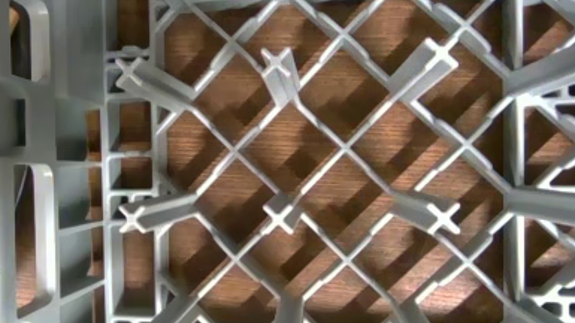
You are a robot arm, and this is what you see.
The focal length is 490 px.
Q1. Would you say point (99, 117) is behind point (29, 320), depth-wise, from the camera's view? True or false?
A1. true

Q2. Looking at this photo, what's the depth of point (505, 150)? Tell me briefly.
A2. 248 millimetres or so.

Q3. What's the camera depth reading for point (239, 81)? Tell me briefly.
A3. Approximately 263 millimetres.

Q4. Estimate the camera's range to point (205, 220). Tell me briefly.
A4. Maybe 247 millimetres.

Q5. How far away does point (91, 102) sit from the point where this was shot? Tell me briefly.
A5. 236 millimetres, roughly.

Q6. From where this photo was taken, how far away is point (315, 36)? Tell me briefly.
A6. It's about 258 millimetres away.

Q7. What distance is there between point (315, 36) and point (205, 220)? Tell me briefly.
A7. That's roughly 111 millimetres.

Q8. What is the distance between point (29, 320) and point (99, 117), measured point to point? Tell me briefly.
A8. Somewhere around 115 millimetres.

